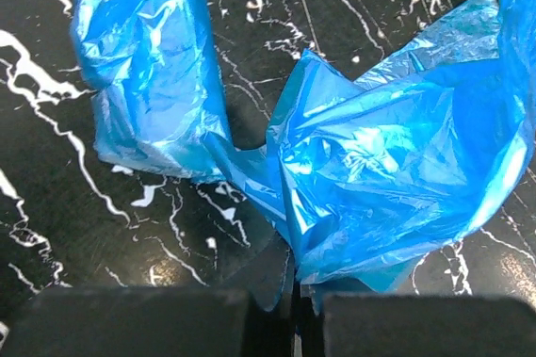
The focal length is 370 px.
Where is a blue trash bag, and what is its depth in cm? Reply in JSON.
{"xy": [141, 26], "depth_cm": 18.0}
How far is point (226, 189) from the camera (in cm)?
23.2
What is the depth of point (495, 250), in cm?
28.4
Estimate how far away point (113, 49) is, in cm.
17.3
